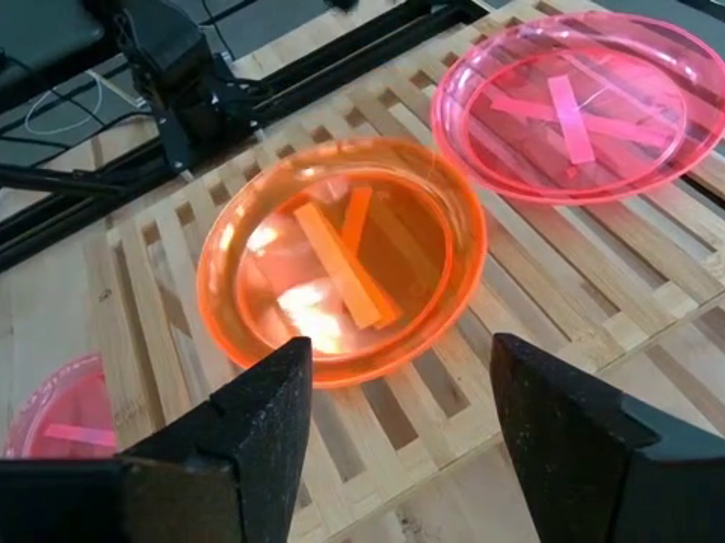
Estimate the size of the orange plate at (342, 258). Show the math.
Physical size ~ 15.6 cm
Edge pixels: (218, 341), (468, 182)
Size in pixels = sqrt((468 - 218)**2 + (341 - 182)**2) = 296 px
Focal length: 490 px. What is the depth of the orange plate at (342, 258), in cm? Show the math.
Distance = focal length * physical size / size in pixels = 490 * 15.6 / 296 = 25.8 cm
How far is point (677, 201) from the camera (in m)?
0.244
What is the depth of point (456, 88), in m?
0.315
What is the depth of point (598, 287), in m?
0.232
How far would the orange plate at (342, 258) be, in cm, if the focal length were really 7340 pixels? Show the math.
Distance = focal length * physical size / size in pixels = 7340 * 15.6 / 296 = 386.8 cm
